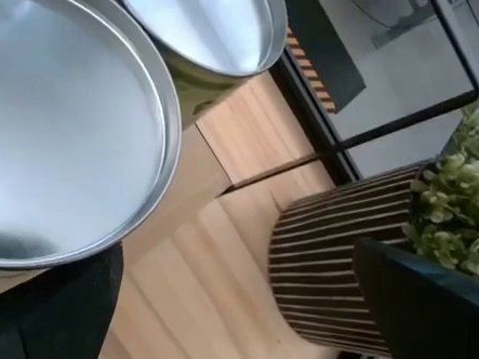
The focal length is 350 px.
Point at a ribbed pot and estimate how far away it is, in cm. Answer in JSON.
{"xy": [354, 213], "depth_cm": 23.0}
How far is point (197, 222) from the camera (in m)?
0.254
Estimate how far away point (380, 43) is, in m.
2.435
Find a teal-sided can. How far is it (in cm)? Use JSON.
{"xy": [216, 31], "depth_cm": 10.7}
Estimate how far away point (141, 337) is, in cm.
21.1
